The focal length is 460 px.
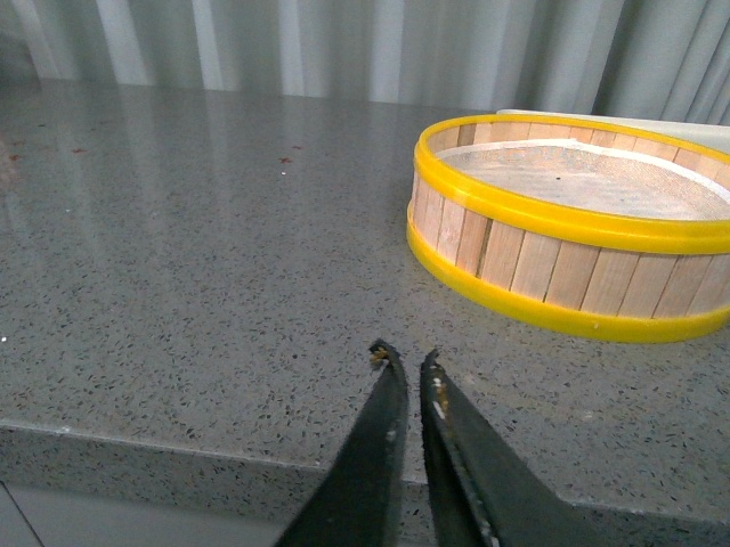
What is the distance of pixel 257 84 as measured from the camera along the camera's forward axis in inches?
30.51

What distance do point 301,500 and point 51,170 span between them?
1.324 ft

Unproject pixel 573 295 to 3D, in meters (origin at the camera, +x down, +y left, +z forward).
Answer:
(0.008, -0.104, 0.226)

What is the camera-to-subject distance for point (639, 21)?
0.664m

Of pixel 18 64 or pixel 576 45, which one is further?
pixel 18 64

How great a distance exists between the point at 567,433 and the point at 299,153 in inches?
15.68

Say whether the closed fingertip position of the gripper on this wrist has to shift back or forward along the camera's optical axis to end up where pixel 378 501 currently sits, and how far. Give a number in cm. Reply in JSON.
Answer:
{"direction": "back", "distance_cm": 4.1}

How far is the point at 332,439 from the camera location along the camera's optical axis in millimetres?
175

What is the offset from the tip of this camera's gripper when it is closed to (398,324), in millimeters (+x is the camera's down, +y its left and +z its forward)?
(2, -9, 137)

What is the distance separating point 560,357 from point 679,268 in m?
0.068

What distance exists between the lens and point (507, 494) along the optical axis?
0.062 metres

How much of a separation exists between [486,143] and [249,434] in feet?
1.021

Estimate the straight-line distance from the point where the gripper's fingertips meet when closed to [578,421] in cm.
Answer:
12.3

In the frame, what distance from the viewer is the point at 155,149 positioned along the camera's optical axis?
478mm

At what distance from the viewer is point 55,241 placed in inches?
11.87

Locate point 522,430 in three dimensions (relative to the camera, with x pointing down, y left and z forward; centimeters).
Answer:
(6.0, -6.4, 18.2)

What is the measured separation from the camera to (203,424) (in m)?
0.178

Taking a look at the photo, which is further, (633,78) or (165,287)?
(633,78)

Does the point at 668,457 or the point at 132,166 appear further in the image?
the point at 132,166

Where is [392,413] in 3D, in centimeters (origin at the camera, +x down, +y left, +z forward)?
(2.3, -0.5, 7.8)

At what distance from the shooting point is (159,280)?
26.4 cm

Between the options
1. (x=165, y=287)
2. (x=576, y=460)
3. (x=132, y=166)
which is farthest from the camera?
(x=132, y=166)

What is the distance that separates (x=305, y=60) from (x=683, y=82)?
581 mm

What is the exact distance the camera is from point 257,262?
0.287 m

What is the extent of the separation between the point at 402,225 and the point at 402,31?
481 mm

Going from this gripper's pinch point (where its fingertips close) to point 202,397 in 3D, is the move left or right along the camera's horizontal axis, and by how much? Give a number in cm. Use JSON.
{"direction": "left", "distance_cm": 7.7}

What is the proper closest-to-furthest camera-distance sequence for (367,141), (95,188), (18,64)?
1. (95,188)
2. (367,141)
3. (18,64)
